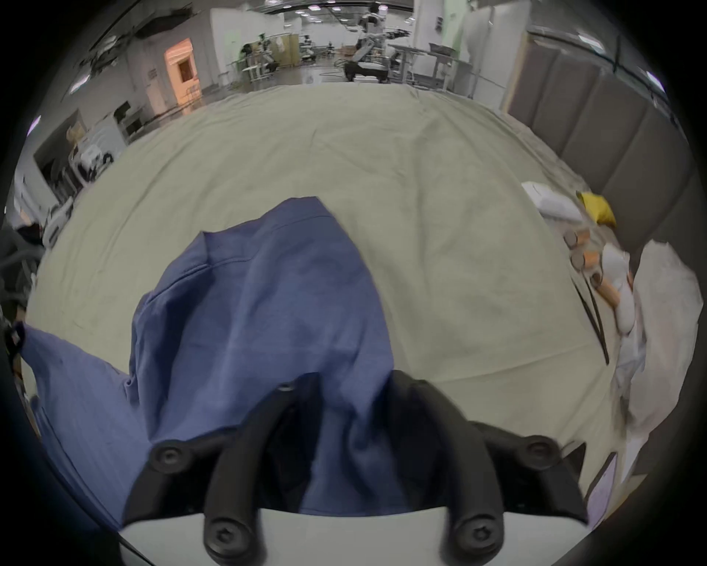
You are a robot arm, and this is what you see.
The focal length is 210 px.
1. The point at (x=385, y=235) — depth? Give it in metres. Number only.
0.142
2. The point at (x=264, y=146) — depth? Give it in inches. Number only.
8.1
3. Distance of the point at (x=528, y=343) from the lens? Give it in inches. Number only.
4.3
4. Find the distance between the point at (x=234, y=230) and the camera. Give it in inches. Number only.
5.6
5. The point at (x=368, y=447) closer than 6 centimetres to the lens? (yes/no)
No.
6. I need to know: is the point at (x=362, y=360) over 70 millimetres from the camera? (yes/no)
Yes.
